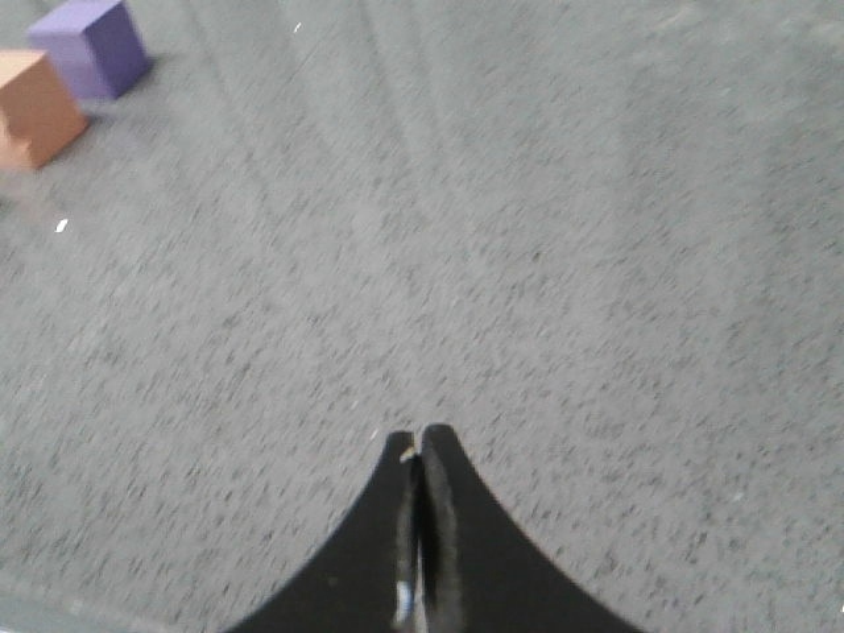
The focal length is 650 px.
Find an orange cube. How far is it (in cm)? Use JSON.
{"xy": [42, 119], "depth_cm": 49.2}
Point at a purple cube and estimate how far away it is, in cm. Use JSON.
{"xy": [89, 38], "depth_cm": 52.8}
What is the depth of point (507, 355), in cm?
30.4
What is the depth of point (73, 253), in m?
0.413
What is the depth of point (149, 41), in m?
0.642
